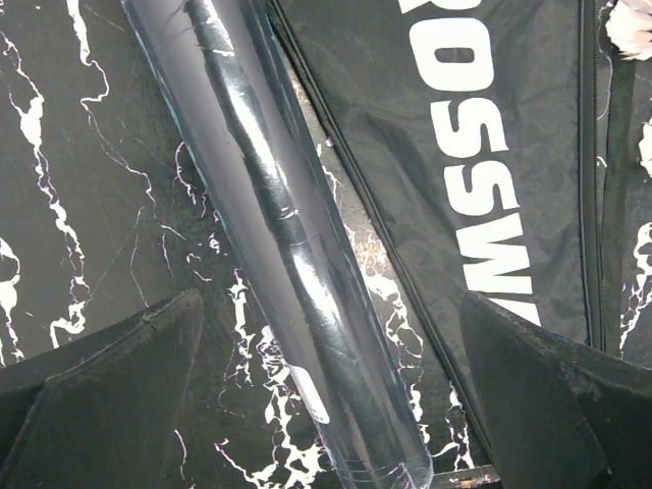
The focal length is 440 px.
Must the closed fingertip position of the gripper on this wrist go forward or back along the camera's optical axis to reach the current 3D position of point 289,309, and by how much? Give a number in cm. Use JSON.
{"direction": "forward", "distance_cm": 8.8}

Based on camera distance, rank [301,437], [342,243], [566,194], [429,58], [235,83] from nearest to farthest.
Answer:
1. [235,83]
2. [342,243]
3. [429,58]
4. [566,194]
5. [301,437]

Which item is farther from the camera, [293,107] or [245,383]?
[245,383]

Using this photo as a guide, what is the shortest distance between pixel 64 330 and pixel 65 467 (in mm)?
252

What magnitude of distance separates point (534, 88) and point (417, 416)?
0.256m

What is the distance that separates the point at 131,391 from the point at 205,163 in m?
0.139

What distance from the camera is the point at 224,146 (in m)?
0.209

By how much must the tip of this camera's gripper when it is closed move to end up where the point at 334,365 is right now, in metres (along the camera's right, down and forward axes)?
(0.004, 0.048, 0.096)

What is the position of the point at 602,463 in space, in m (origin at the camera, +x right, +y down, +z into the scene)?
(0.045, 0.036, 0.070)

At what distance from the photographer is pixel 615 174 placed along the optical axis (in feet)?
1.052

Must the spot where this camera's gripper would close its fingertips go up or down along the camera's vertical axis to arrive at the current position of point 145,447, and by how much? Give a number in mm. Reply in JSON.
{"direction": "down", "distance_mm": 31}

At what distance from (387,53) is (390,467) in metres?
0.251

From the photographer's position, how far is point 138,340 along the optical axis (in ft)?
0.342

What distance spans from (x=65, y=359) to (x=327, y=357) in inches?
6.62

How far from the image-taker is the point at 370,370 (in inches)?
9.97

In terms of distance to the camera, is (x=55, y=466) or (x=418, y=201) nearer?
(x=55, y=466)

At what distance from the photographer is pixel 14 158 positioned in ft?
0.866

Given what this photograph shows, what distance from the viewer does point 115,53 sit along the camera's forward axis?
10.14 inches

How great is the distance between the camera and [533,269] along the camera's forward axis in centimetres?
32.4

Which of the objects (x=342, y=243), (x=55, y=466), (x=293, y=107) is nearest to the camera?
(x=55, y=466)

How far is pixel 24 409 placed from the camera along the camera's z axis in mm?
67

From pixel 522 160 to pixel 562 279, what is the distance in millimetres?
101

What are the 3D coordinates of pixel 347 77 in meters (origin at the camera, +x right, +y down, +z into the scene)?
(0.013, -0.101, 0.269)

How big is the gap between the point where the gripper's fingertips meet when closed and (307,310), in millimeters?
89

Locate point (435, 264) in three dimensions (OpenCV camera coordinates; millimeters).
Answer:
(78, 14, 314)

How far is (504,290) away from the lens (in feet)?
1.076
